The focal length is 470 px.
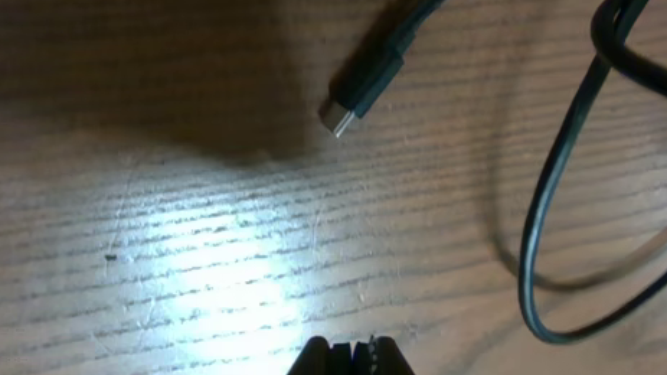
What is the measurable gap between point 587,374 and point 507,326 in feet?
0.203

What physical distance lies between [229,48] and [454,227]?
8.6cm

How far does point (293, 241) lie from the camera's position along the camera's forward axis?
133 millimetres

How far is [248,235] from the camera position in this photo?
12.9 cm

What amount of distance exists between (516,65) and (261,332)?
0.357ft

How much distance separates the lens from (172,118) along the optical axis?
0.367 feet

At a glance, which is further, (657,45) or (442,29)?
(657,45)

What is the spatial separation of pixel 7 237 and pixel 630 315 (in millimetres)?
223

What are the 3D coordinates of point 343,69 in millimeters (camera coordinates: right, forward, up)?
(3, 119, 30)

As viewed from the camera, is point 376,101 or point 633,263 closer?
point 376,101

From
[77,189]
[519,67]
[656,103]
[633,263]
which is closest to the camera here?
[77,189]

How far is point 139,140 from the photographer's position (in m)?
0.111

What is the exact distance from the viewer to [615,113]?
0.490ft

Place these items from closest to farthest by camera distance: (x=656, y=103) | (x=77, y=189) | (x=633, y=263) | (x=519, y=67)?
1. (x=77, y=189)
2. (x=519, y=67)
3. (x=656, y=103)
4. (x=633, y=263)

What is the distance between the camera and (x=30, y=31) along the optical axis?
98 millimetres

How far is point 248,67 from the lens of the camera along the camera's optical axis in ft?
0.368

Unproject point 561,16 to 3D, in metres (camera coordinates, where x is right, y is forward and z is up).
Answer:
(0.065, 0.130, 0.048)

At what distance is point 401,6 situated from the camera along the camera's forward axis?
0.117 meters

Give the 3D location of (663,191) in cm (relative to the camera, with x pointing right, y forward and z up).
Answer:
(12.4, 17.0, -0.1)

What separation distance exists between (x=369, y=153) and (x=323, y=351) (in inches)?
2.39

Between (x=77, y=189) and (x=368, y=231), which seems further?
(x=368, y=231)

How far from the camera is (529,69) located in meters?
0.134

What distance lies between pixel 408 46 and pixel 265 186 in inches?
2.02
